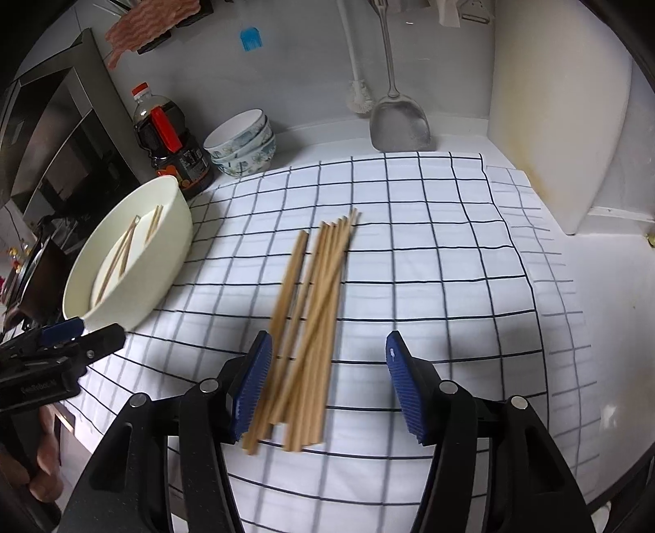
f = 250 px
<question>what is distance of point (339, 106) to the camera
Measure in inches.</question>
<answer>Its depth is about 14.7 inches.</answer>
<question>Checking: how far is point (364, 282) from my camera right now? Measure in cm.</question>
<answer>Its depth is about 24.0 centimetres.</answer>
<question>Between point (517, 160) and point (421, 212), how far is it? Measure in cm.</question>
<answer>About 22.4 centimetres, straight-line.</answer>
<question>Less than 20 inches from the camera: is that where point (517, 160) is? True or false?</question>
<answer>true</answer>
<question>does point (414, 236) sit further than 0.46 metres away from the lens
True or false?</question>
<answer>false</answer>
